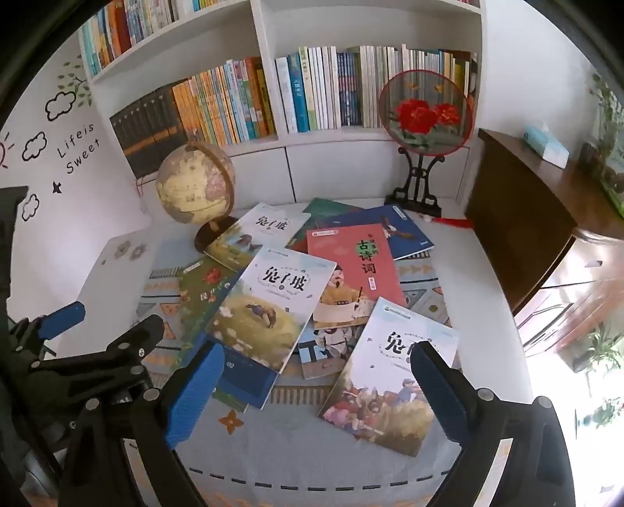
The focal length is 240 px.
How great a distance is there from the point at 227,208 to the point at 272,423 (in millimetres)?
434

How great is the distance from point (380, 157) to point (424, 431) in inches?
23.14

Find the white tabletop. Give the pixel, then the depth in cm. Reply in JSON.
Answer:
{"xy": [483, 296], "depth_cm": 40.0}

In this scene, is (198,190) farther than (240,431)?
Yes

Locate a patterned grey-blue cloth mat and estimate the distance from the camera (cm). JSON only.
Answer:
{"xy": [296, 449], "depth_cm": 28.7}

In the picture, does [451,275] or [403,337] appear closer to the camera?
[403,337]

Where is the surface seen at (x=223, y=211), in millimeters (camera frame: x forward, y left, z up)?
(492, 203, 144)

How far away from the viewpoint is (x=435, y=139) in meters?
0.414

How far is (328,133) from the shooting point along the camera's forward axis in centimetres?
50.3

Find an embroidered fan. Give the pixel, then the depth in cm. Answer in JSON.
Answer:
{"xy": [424, 112], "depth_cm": 37.8}

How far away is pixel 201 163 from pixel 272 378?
1.370 feet

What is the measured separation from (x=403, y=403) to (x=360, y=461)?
0.360ft

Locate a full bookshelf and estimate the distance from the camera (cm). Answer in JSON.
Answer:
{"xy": [269, 128], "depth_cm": 52.2}

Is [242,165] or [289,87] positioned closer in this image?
[289,87]

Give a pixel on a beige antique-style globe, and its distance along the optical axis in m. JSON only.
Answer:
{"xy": [193, 183], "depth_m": 0.402}

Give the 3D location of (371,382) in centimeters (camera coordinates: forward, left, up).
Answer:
(33.4, -8.6, -16.2)

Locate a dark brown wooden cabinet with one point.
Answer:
[523,202]

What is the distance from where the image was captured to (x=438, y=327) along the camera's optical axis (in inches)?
14.46

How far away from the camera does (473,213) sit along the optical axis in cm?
54.7

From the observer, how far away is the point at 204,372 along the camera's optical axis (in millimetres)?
89

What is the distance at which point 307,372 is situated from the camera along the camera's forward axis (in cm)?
35.9

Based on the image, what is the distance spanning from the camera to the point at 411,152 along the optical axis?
0.473 metres

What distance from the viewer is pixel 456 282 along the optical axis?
429mm
